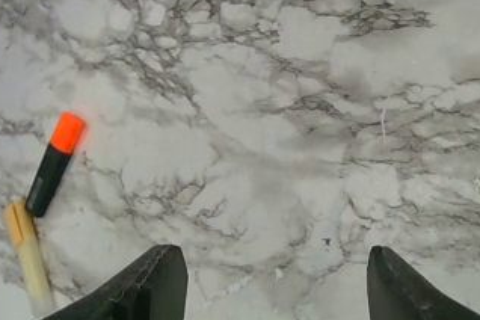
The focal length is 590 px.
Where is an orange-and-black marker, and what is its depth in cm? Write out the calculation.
Position in the image: (68, 130)
Opposite edges: (30, 214), (76, 114)
Size in pixels = √((76 - 30)² + (214 - 114)²) = 110 px
Physical size ≈ 10.9 cm
Distance = focal length × physical size / size in pixels = 590 × 10.9 / 110 = 58.5 cm
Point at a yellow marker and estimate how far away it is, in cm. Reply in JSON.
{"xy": [21, 228], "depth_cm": 57.2}
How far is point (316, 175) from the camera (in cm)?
44.1
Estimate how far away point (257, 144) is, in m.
0.468
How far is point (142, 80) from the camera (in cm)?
53.5
